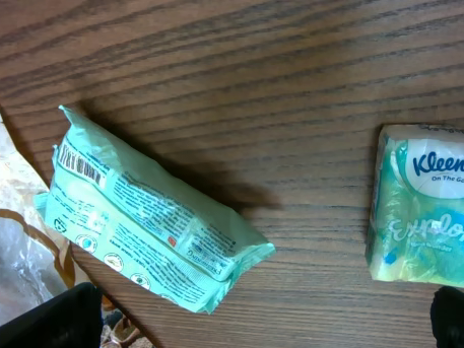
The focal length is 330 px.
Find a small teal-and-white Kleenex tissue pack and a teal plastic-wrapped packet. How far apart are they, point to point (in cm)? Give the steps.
Small teal-and-white Kleenex tissue pack: at (441, 209), depth ~ 14.0 cm
Teal plastic-wrapped packet: at (145, 218), depth ~ 16.7 cm
Gap in the image plane ~ 13.7 cm
Depth gap = 16.7 - 14.0 = 2.7 cm
Straight-line distance = sqrt(gap in the image plane**2 + depth gap**2) = sqrt(13.7**2 + 2.7**2) = 14.0 cm
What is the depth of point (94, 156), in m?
0.158
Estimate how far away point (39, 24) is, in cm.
15.9
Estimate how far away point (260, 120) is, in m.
0.164
